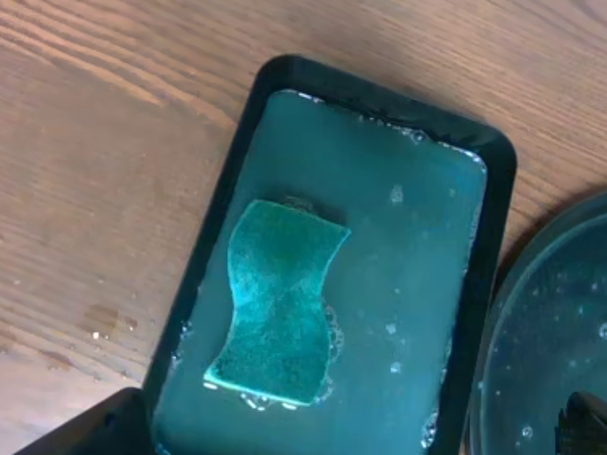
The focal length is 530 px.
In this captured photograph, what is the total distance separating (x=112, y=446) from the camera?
85 millimetres

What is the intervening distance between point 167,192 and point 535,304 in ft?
0.882

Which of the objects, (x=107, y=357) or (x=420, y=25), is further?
(x=420, y=25)

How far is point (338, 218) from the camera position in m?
0.363

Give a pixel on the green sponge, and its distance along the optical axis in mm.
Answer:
(280,302), 321 mm

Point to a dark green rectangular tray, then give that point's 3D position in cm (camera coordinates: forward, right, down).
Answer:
(399,267), at (36.0, 6.7, 2.8)

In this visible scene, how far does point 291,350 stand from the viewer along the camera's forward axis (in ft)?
1.029

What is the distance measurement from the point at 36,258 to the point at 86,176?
6.0cm

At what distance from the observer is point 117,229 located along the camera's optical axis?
0.349 m

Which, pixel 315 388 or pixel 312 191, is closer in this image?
pixel 315 388

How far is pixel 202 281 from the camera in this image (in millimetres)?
341

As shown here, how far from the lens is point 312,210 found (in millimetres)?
361

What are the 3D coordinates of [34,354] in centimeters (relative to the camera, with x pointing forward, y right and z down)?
(32.7, -15.9, 7.6)

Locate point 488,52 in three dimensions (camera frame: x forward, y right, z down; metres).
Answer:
(0.415, 0.151, -0.143)

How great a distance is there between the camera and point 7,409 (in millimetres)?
318

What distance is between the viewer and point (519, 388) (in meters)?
0.349

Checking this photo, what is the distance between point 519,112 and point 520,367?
0.199 meters

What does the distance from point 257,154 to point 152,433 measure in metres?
0.188
